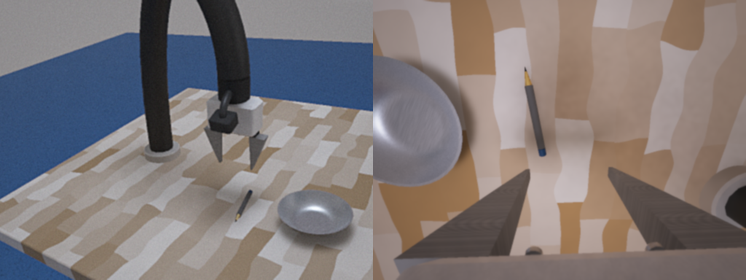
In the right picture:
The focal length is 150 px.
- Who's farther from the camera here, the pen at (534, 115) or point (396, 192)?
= point (396, 192)
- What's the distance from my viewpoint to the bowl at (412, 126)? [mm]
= 164
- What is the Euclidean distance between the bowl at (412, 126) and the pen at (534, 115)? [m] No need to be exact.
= 0.14
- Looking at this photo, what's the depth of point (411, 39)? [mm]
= 146
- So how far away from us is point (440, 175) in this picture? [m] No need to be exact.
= 0.15
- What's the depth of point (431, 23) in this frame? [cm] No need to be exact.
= 14
